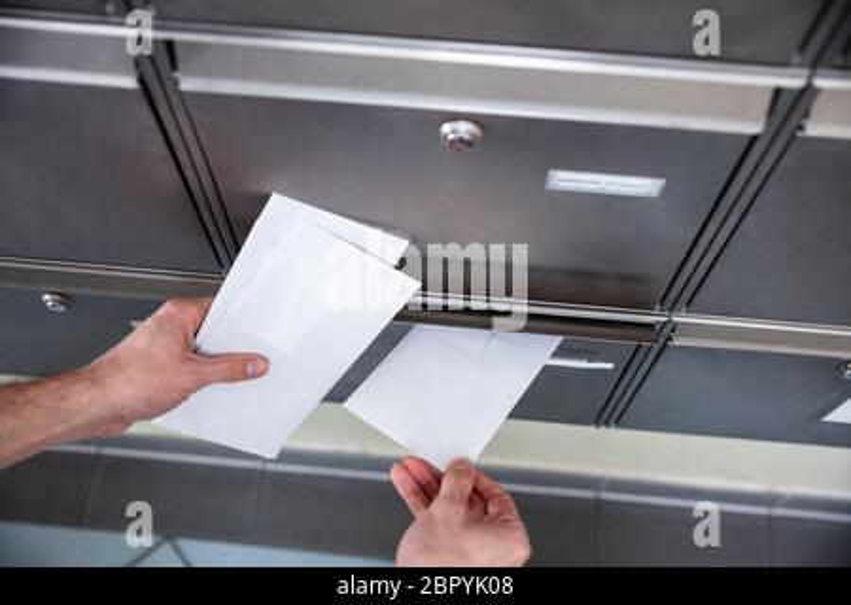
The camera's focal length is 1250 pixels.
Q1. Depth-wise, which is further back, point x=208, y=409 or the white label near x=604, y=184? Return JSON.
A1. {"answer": "point x=208, y=409"}

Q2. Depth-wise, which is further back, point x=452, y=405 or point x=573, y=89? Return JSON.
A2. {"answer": "point x=452, y=405"}

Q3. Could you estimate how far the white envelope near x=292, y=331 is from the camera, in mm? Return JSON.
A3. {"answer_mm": 930}

